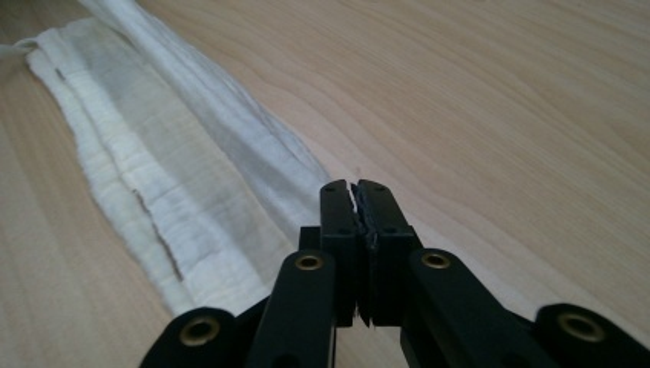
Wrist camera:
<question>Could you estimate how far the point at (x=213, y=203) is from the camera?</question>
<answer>Measured from the camera, the point at (x=213, y=203) is 16.8 cm away.</answer>
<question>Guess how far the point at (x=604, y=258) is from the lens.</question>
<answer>Relative to the camera, the point at (x=604, y=258) sits at a depth of 15.4 cm.</answer>
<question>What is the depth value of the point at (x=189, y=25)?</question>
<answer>The camera sees the point at (x=189, y=25) at a depth of 26.0 cm.</answer>
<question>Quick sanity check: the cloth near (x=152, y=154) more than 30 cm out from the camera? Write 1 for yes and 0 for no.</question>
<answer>0</answer>
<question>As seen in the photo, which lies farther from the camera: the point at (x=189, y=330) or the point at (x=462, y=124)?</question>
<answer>From the camera's viewpoint, the farther of the point at (x=189, y=330) and the point at (x=462, y=124) is the point at (x=462, y=124).</answer>
